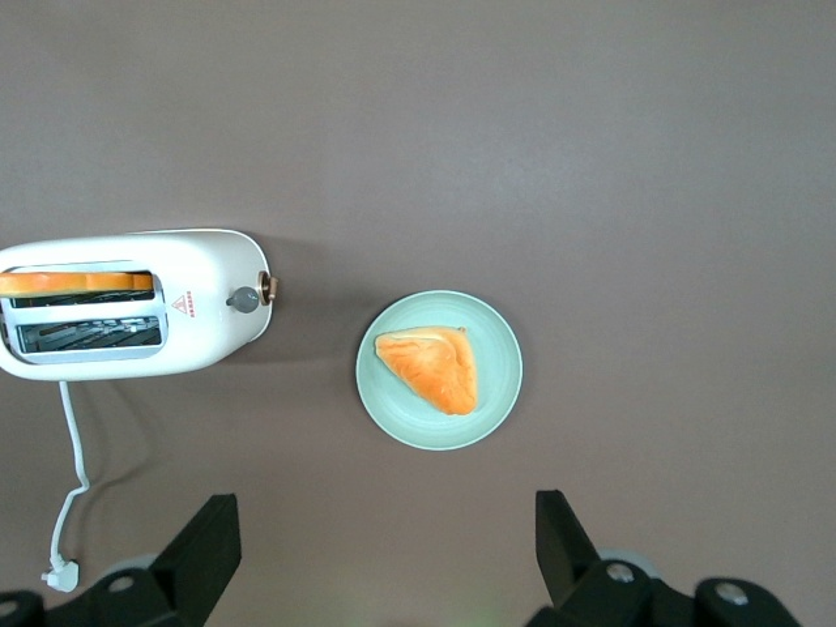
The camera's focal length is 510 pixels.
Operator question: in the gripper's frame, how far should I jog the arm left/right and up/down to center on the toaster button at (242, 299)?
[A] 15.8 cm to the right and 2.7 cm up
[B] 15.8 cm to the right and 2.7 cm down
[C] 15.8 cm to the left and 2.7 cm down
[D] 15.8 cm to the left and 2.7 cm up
[D] 15.8 cm to the left and 2.7 cm up
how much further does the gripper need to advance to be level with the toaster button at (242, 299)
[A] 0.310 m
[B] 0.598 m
[A] 0.310 m
